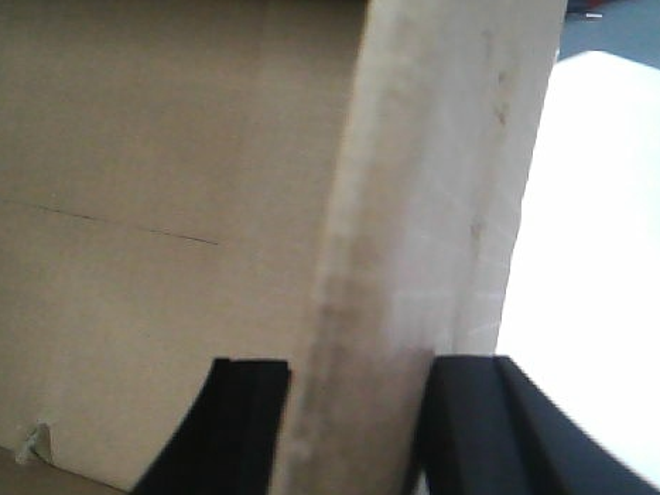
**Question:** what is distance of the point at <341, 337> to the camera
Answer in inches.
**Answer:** 2.8

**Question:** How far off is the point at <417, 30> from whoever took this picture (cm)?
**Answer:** 7.4

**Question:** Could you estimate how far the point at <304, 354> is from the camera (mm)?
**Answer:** 69

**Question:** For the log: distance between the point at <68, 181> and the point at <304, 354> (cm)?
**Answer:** 35.0

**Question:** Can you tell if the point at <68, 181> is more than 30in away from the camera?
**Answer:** No.

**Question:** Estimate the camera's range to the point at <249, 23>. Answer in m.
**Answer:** 0.359

